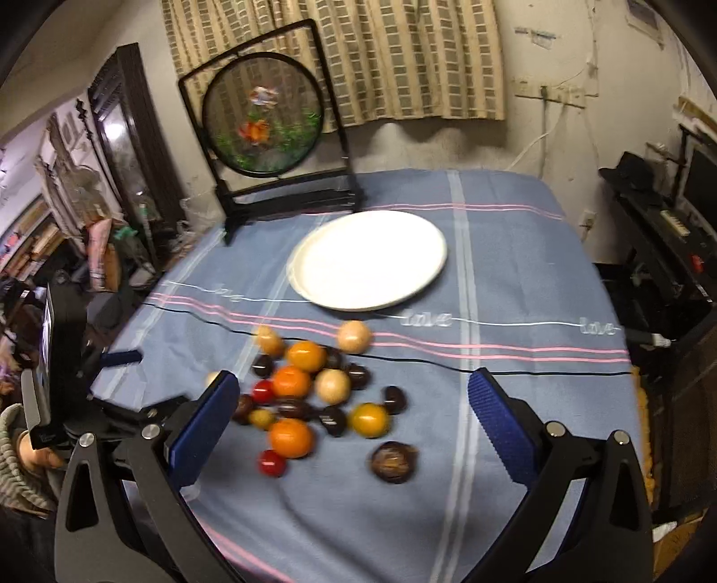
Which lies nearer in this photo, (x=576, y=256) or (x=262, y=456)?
(x=262, y=456)

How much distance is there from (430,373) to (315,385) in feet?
0.457

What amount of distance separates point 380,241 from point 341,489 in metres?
0.405

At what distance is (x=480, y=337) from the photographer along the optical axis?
31.1cm

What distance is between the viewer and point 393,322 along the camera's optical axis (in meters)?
0.368

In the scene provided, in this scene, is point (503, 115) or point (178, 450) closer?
point (178, 450)

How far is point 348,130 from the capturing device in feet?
3.466

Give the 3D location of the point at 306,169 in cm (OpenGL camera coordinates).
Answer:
(-24.1, 60.5, -124.5)

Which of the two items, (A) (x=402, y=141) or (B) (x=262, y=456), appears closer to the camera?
(B) (x=262, y=456)

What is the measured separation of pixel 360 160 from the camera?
1162mm

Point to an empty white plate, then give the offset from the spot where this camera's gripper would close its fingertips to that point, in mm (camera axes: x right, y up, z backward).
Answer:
(368, 260), offset (21, 91, -339)

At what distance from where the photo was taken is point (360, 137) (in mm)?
1076

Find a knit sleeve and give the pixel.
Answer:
(10, 468)

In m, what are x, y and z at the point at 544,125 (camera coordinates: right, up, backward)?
(0.776, 0.687, -0.771)

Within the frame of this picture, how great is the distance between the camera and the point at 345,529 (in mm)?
191

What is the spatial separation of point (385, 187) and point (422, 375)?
1.633ft

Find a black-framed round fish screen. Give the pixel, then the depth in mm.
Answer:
[262, 112], 469 mm

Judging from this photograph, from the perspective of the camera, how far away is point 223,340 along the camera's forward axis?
0.409 metres

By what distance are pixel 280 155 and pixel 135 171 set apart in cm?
145.5

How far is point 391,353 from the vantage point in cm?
33.2
